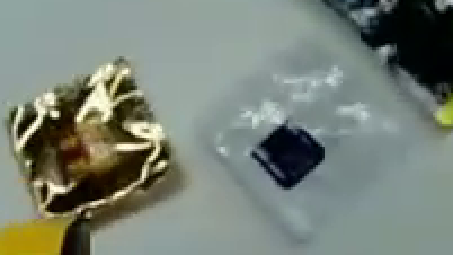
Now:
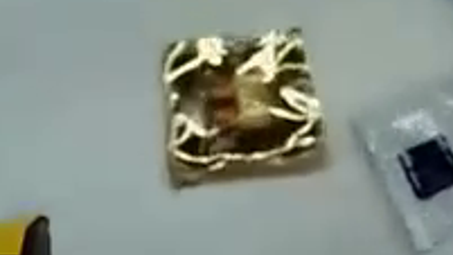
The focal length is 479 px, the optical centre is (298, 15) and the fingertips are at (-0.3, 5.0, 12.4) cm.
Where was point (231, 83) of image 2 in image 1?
[75, 132]
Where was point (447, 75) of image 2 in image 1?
[282, 55]
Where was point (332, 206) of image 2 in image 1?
[201, 222]
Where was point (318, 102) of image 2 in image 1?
[160, 124]
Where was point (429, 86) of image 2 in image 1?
[266, 72]
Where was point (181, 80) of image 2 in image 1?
[29, 144]
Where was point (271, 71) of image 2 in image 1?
[107, 107]
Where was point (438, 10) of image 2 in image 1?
out of view
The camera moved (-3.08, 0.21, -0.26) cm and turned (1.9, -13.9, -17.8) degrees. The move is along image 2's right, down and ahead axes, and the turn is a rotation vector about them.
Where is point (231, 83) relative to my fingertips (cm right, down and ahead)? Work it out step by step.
In image 1: (75, 132)
Lens distortion: too large to triangulate
Estimated depth ≈ 19.7 cm
Right of the camera = (x - centre x) × depth / focal length = (231 - 298) × 19.7 / 479 = -2.8 cm
Down from the camera = (y - centre y) × depth / focal length = (83 - 15) × 19.7 / 479 = 2.8 cm
From the fingertips = (right, down, depth) - fingertips = (-2.8, 2.8, 19.7) - (-0.3, 5.0, 12.4) = (-2.5, -2.2, 7.3) cm
If I closed now, would that point be between the fingertips? no
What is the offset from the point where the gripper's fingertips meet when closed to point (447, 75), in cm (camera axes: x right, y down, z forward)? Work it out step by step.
In image 1: (282, 55)
Lens distortion: too large to triangulate
Estimated depth ≈ 20.6 cm
Right of the camera ≈ 6.6 cm
Down from the camera ≈ 2.7 cm
From the fingertips = (right, down, depth) - fingertips = (6.6, 2.7, 20.6) - (-0.3, 5.0, 12.4) = (6.9, -2.3, 8.2) cm
If I closed now, would that point be between the fingertips? no
